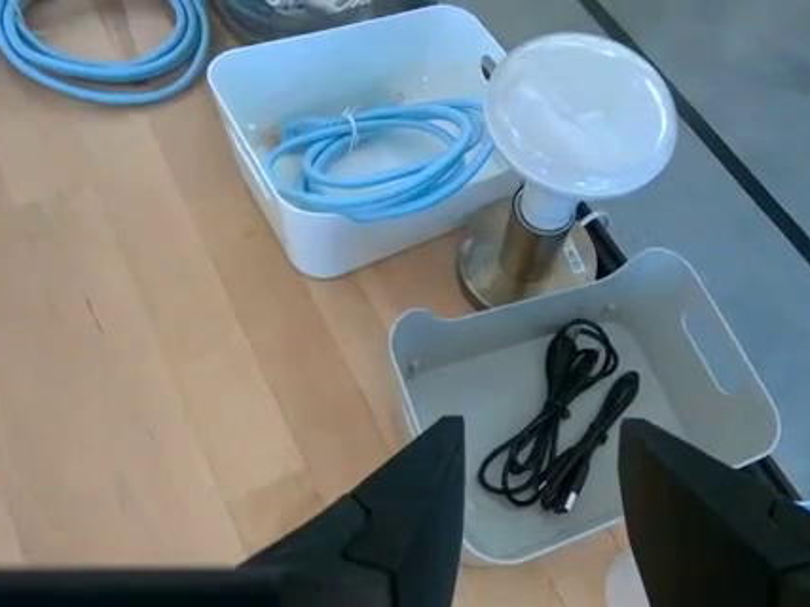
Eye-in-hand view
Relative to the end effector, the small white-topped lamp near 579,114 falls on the right.
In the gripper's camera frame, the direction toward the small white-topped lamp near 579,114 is up.
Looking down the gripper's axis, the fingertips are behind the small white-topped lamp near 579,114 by twenty-two centimetres.
